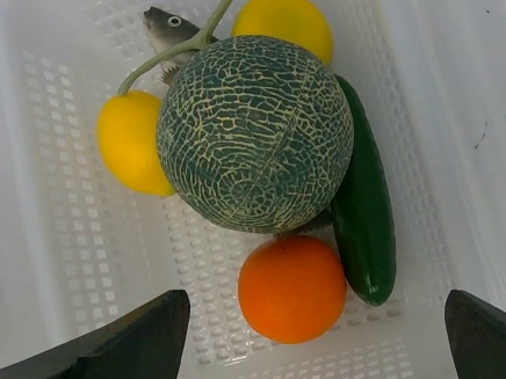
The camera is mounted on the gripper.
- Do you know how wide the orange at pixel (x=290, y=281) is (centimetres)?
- Around 7.2 cm
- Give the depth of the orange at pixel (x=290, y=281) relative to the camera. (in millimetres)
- Around 290 mm
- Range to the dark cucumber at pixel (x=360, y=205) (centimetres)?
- Around 30.9 cm
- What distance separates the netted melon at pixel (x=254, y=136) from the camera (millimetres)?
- Around 236 mm
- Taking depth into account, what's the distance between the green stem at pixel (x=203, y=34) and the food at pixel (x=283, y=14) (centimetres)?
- Around 5.9 cm
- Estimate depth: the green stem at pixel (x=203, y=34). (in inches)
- Around 12.8 in
